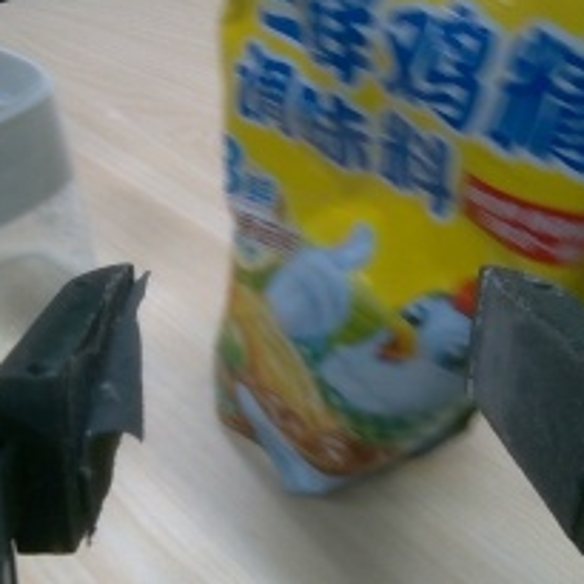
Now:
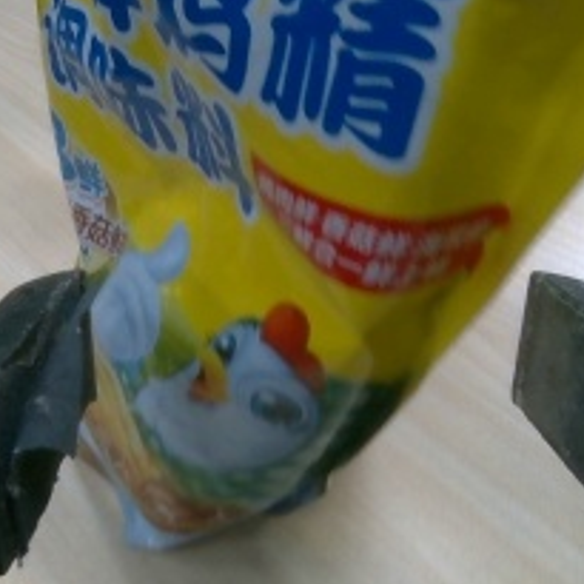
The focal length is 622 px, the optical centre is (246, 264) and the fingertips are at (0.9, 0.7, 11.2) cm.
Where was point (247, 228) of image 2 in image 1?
[438, 225]
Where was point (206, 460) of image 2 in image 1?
[384, 408]
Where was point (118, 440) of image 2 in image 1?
[293, 402]
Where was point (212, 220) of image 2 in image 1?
[396, 220]
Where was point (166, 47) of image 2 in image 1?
[390, 96]
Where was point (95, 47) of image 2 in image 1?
[305, 93]
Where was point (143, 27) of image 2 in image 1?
[368, 81]
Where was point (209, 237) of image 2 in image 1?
[394, 233]
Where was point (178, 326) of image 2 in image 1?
[367, 303]
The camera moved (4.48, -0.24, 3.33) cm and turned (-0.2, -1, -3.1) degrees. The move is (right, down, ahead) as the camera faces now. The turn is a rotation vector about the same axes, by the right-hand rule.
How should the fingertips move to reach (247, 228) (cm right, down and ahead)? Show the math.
Match in image 1: (438, 225)
Lens distortion: small
Without the rotation = (438, 225) rotated by (0.2, 1, 3.1) degrees = (452, 233)
Parallax in x = 452 − 247 = 205 px
Pixels from centre = 452 − 246 = 206 px
Depth = (focal length × move right − pixels from centre × move ahead) / parallax = (622 × 4.48 − 206 × 3.33) / 205 = (2786.56 − 685.98) / 205 = 2100.58 / 205 = 10.2 cm
Right of the camera = (x − centre x) × depth / focal length = (247 − 246) × 10.2 / 622 = 0.0 cm
Down from the camera = (y − centre y) × depth / focal length = (228 − 264) × 10.2 / 622 = -0.6 cm
Offset = (right, down, depth) − fingertips = (0.0, -0.6, 10.2) − (0.9, 0.7, 11.2) = (-0.9, -1.3, -1.0) cm
Is that point where the fingertips would close? maybe
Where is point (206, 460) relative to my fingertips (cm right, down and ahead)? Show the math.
Match in image 1: (384, 408)
Lens distortion: small
Without the rotation = (384, 408) rotated by (0.2, 1, 3.1) degrees = (387, 414)
Parallax in x = 387 − 206 = 181 px
Pixels from centre = 387 − 246 = 141 px
Depth = (focal length × move right − pixels from centre × move ahead) / parallax = (622 × 4.48 − 141 × 3.33) / 181 = (2786.56 − 469.53) / 181 = 2317.03 / 181 = 12.8 cm
Right of the camera = (x − centre x) × depth / focal length = (206 − 246) × 12.8 / 622 = -0.8 cm
Down from the camera = (y − centre y) × depth / focal length = (460 − 264) × 12.8 / 622 = 4.0 cm
Offset = (right, down, depth) − fingertips = (-0.8, 4.0, 12.8) − (0.9, 0.7, 11.2) = (-1.7, 3.3, 1.6) cm
Is that point where the fingertips would close? no
